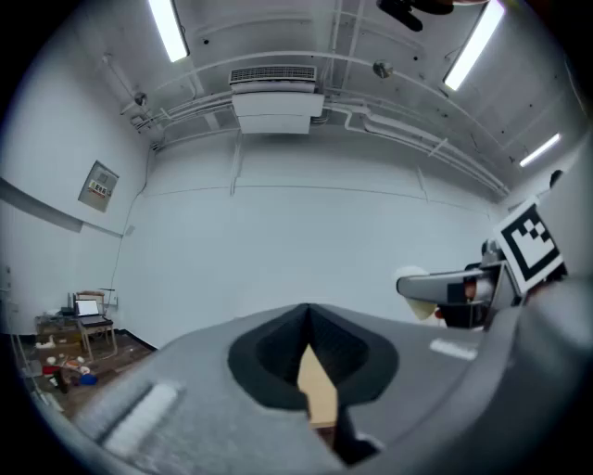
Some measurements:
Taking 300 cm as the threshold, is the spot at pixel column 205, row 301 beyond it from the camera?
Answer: Nope
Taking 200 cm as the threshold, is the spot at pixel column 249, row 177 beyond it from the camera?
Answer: Nope
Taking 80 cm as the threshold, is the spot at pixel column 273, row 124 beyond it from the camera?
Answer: Yep
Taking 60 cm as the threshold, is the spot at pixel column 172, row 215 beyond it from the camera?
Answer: Yep
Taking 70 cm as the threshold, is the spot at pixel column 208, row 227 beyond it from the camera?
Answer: Yep
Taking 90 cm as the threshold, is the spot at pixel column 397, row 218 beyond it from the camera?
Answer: Yep
